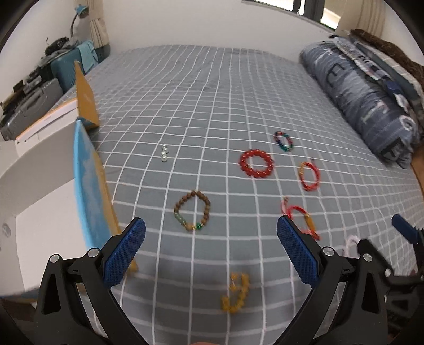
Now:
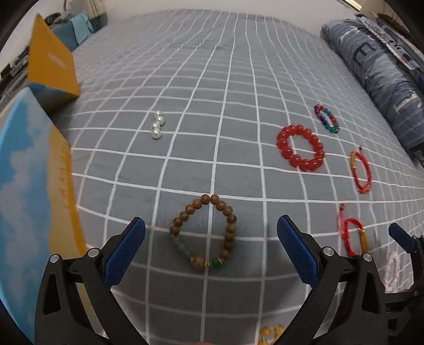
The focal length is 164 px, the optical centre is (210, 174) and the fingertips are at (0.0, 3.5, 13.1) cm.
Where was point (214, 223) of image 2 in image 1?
[198, 205]
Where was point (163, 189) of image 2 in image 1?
[169, 189]
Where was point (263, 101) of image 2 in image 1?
[233, 134]
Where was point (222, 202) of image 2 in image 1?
[202, 195]
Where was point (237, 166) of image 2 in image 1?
[212, 176]
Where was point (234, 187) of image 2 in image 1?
[209, 187]
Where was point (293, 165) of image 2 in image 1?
[249, 175]
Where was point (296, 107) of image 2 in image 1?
[258, 135]
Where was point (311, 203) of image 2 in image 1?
[260, 196]
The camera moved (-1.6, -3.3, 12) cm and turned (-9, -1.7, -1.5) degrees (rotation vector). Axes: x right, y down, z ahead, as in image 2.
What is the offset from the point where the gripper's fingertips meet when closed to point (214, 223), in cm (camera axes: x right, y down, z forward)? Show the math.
Match in image 1: (198, 205)
Lens distortion: small
Without the rotation = (198, 205) rotated by (9, 1.7, 1.5) degrees = (203, 179)
Shift in y = 179 − 223 = -44 px
Pixels from centre = 179 − 174 = 5 px
Depth = (focal length × move down − pixels from centre × move ahead) / shift = (164 × (-3.3) − 5 × 12) / (-44) = (-541.2 − 60) / (-44) = -601.2 / (-44) = 13.7 cm
Right of the camera = (x − centre x) × depth / focal length = (214 − 210) × 13.7 / 164 = 0.3 cm
Down from the camera = (y − centre y) × depth / focal length = (223 − 174) × 13.7 / 164 = 4.1 cm
Offset = (right, down, depth) − fingertips = (0.3, 4.1, 13.7) − (0.0, 3.5, 13.1) = (0.3, 0.6, 0.6) cm
Would the fingertips close on that exact spot? yes
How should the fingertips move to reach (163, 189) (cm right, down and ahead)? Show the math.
Match in image 1: (169, 189)
Lens distortion: small
Without the rotation = (169, 189) rotated by (9, 1.7, 1.5) degrees = (174, 162)
Shift in y = 162 − 189 = -27 px
Pixels from centre = 162 − 174 = -12 px
Depth = (focal length × move down − pixels from centre × move ahead) / shift = (164 × (-3.3) − (-12) × 12) / (-27) = (-541.2 − (-144)) / (-27) = -397.2 / (-27) = 14.7 cm
Right of the camera ≈ -4.4 cm
Down from the camera ≈ 1.4 cm
Offset = (right, down, depth) − fingertips = (-4.4, 1.4, 14.7) − (0.0, 3.5, 13.1) = (-4.4, -2.1, 1.6) cm
Would the fingertips close on that exact spot? no
